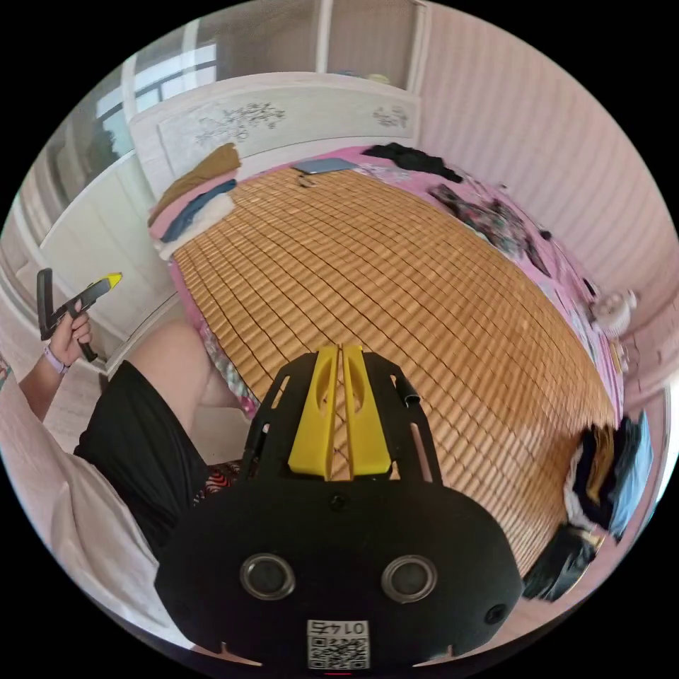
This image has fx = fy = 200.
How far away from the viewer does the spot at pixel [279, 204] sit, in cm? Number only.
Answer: 54.1
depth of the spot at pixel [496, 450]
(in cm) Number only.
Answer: 26.3
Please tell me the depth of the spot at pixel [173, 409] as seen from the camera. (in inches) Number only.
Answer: 9.4
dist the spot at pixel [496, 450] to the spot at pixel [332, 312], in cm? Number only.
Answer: 40.4
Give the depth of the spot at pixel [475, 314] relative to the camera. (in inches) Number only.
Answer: 15.2
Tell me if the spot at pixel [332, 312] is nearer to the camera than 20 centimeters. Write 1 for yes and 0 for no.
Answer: 0
